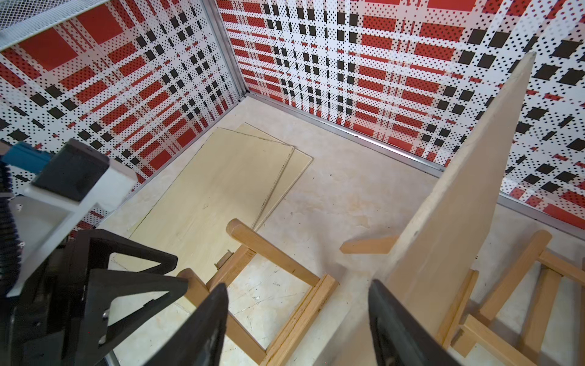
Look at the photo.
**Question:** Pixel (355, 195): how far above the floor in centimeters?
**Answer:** Approx. 0cm.

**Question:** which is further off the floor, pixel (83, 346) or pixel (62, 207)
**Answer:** Pixel (62, 207).

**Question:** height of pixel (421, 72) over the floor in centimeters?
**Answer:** Approx. 19cm.

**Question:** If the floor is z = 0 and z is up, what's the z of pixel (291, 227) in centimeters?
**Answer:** Approx. 0cm.

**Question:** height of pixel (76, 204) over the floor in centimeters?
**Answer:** Approx. 36cm.

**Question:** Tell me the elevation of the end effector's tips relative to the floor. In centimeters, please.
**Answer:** Approx. 36cm.

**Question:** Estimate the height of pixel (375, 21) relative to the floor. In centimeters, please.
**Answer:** Approx. 27cm.

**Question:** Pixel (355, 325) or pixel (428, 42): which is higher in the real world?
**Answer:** Pixel (355, 325).

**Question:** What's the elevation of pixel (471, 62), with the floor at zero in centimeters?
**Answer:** Approx. 22cm.

